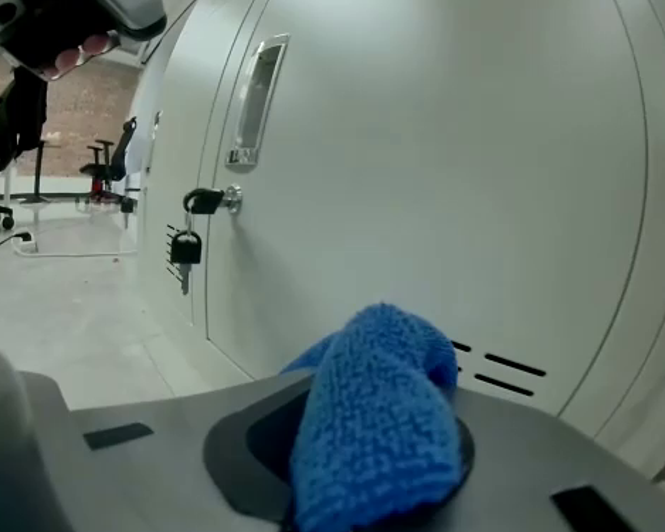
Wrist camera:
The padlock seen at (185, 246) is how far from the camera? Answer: The depth is 130 mm.
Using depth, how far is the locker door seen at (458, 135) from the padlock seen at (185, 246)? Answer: Around 167 mm.
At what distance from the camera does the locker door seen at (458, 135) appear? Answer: That's 70 mm.
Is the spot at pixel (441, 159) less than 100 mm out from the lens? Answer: Yes.
